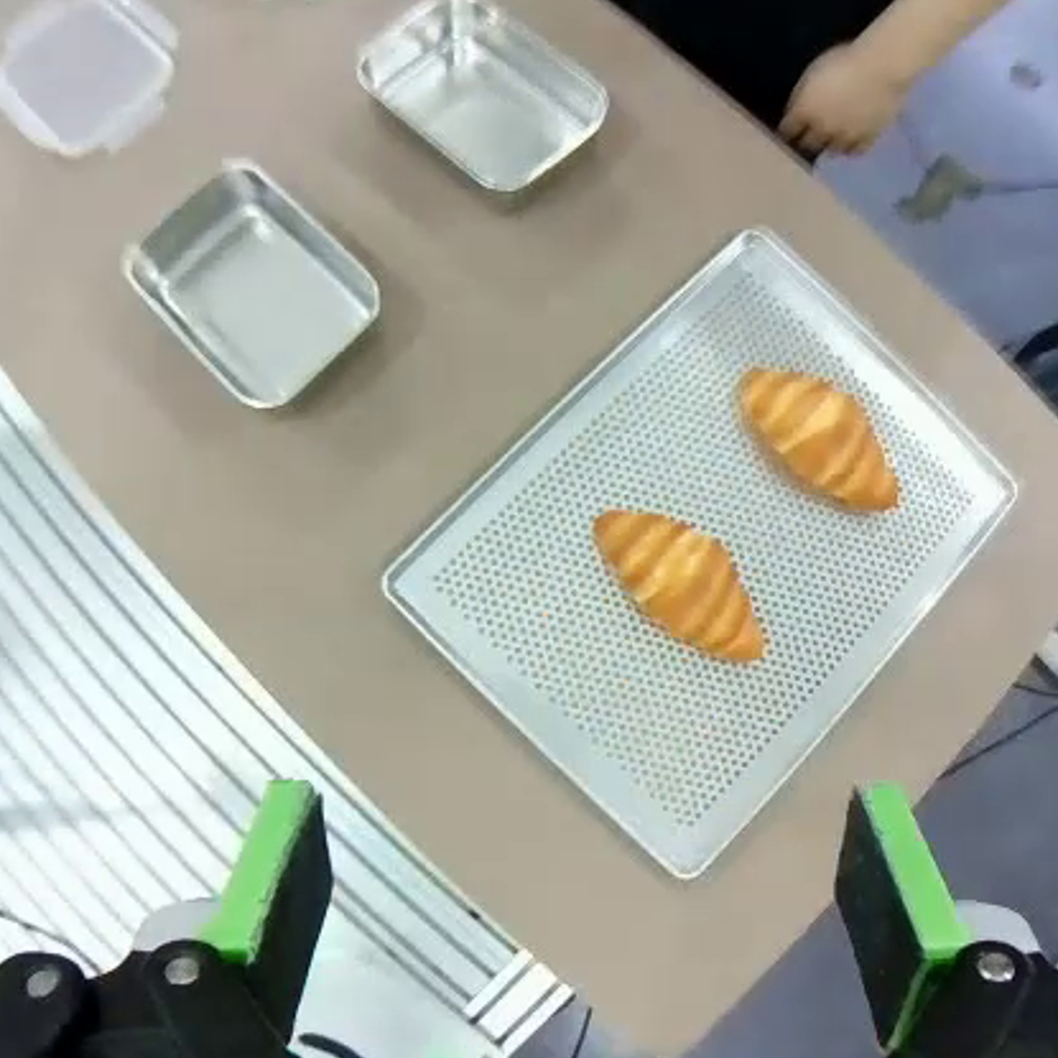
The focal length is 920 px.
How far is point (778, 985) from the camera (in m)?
1.505
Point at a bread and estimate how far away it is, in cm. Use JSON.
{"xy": [676, 572], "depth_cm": 61.5}
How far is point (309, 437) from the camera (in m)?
0.654
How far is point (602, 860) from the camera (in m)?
0.627
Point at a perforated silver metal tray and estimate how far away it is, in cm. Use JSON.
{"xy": [676, 738], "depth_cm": 64.4}
